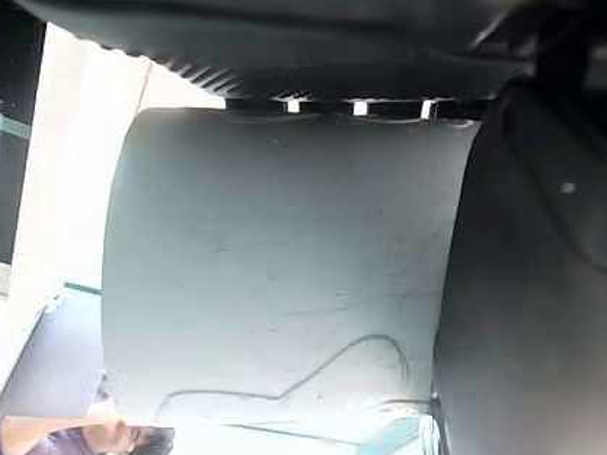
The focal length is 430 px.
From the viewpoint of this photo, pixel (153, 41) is 64 millimetres away.
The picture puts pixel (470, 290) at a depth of 61 millimetres.
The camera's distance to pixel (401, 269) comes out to 70 millimetres.
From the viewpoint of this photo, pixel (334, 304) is 71 millimetres away.
